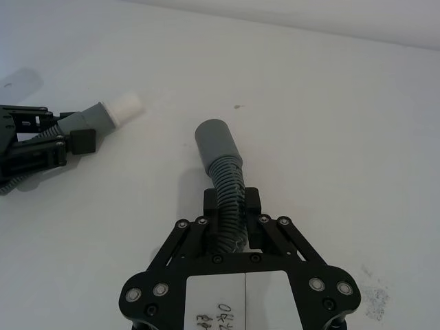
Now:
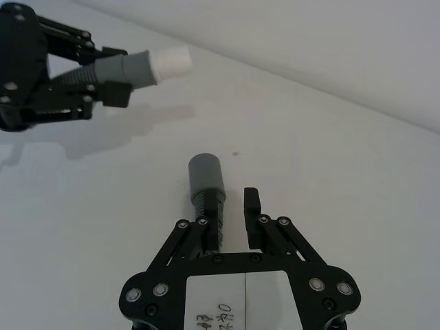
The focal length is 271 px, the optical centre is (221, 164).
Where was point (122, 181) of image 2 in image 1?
[126, 156]
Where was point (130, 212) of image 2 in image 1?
[143, 184]
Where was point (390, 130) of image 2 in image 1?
[387, 54]
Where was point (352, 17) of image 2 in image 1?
out of view
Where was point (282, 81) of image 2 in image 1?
[267, 25]
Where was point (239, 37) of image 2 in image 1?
out of view
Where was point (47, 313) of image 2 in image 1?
[85, 298]
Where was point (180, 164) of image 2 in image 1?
[182, 127]
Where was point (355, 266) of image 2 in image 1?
[382, 190]
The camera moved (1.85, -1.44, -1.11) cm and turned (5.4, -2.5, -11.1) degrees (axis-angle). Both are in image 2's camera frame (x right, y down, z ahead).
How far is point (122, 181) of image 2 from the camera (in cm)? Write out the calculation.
Same point in image 1: (126, 156)
Lens distortion: small
Corrected for the turn = (126, 156) rotated by (-5.4, 2.5, 11.1) degrees = (140, 165)
Shift in x = 140 − 122 = 18 px
Pixels from centre = 140 − 221 = -81 px
Depth = (focal length × move right − pixels from centre × move ahead) / shift = (271 × 1.85 − (-81) × (-1.11)) / 18 = (501.35 − 89.91) / 18 = 411.44 / 18 = 22.9 cm
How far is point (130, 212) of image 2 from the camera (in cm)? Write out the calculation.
Same point in image 1: (143, 184)
Lens distortion: small
Corrected for the turn = (143, 184) rotated by (-5.4, 2.5, 11.1) degrees = (150, 195)
Shift in x = 150 − 130 = 20 px
Pixels from centre = 150 − 221 = -71 px
Depth = (focal length × move right − pixels from centre × move ahead) / shift = (271 × 1.85 − (-71) × (-1.11)) / 20 = (501.35 − 78.81) / 20 = 422.54 / 20 = 21.1 cm
